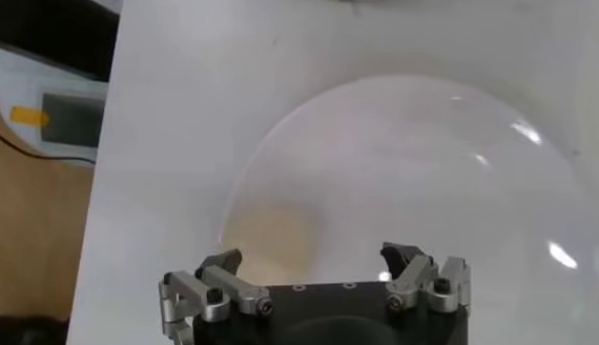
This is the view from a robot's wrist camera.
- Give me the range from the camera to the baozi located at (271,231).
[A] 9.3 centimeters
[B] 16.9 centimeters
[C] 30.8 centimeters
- [C] 30.8 centimeters
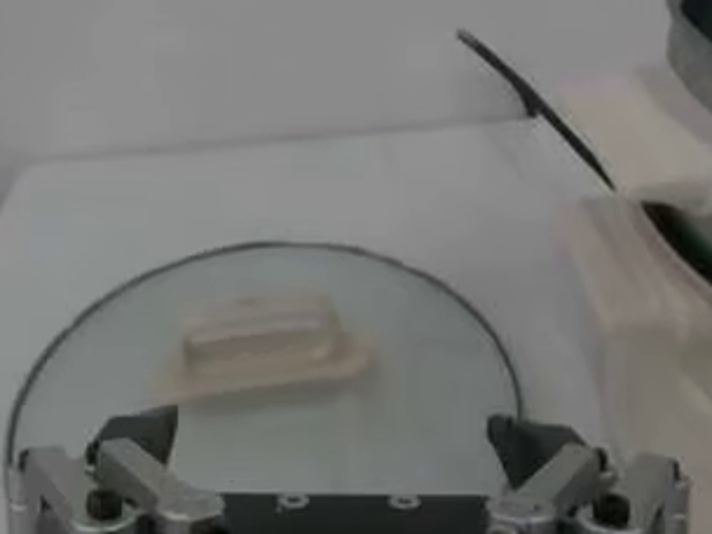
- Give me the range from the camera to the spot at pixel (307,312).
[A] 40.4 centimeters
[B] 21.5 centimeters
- [A] 40.4 centimeters
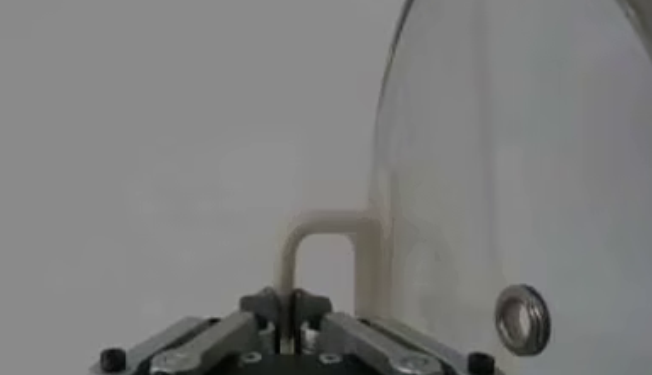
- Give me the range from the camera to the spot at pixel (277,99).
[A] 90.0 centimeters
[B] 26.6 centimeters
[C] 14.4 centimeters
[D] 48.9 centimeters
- [D] 48.9 centimeters
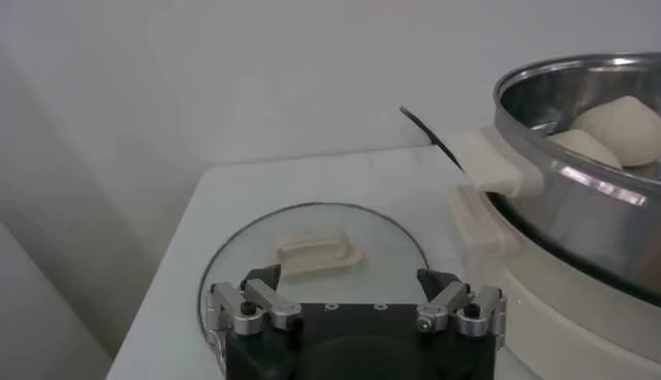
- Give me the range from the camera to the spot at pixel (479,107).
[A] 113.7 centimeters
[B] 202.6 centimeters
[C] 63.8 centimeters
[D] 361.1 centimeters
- [C] 63.8 centimeters
